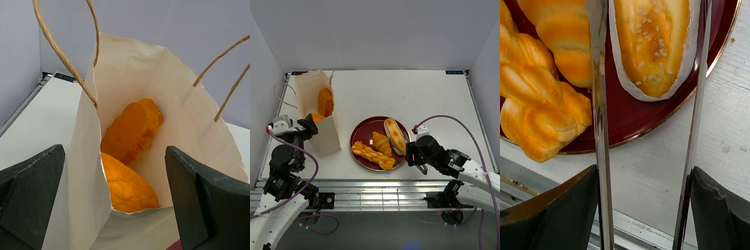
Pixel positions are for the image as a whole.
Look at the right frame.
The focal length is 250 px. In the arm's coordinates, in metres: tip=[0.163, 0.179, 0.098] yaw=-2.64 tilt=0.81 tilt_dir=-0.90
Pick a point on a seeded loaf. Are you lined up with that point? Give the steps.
Seeded loaf: pixel (651, 40)
Spot straight below the gripper: (664, 153)
Error right in the picture ~ -0.003 m
Error up in the picture ~ 0.088 m
Picture right, in the arm's axes = (cos(yaw), sin(yaw)) = (cos(-2.64), sin(-2.64)) = (-0.877, -0.481)
Picture up, in the arm's axes = (-sin(yaw), cos(yaw)) = (0.481, -0.877)
Move = error right * picture right + error up * picture up = -0.003 * (-0.877, -0.481) + 0.088 * (0.481, -0.877) = (0.045, -0.076) m
Goal = tip + move = (0.163, 0.179) + (0.045, -0.076) = (0.208, 0.103) m
Length of the move = sqrt(0.045**2 + (-0.076)**2) = 0.088 m
Lined up (within 0.02 m)? 0.088 >= 0.02, so no
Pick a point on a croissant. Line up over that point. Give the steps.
Croissant: pixel (557, 34)
Spot straight below the gripper: (664, 153)
Error right in the picture ~ -0.080 m
Error up in the picture ~ 0.099 m
Picture right, in the arm's axes = (cos(yaw), sin(yaw)) = (cos(-2.64), sin(-2.64)) = (-0.877, -0.481)
Picture up, in the arm's axes = (-sin(yaw), cos(yaw)) = (0.481, -0.877)
Move = error right * picture right + error up * picture up = -0.080 * (-0.877, -0.481) + 0.099 * (0.481, -0.877) = (0.118, -0.048) m
Goal = tip + move = (0.163, 0.179) + (0.118, -0.048) = (0.281, 0.131) m
Length of the move = sqrt(0.118**2 + (-0.048)**2) = 0.127 m
Already lined up (within 0.02 m)? 0.127 >= 0.02, so no
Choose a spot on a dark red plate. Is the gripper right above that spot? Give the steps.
Dark red plate: pixel (636, 126)
Spot straight below the gripper: (664, 153)
Error right in the picture ~ -0.024 m
Error up in the picture ~ 0.026 m
Picture right, in the arm's axes = (cos(yaw), sin(yaw)) = (cos(-2.64), sin(-2.64)) = (-0.877, -0.481)
Picture up, in the arm's axes = (-sin(yaw), cos(yaw)) = (0.481, -0.877)
Move = error right * picture right + error up * picture up = -0.024 * (-0.877, -0.481) + 0.026 * (0.481, -0.877) = (0.034, -0.011) m
Goal = tip + move = (0.163, 0.179) + (0.034, -0.011) = (0.197, 0.168) m
Length of the move = sqrt(0.034**2 + (-0.011)**2) = 0.036 m
Lined up (within 0.02 m)? 0.036 >= 0.02, so no
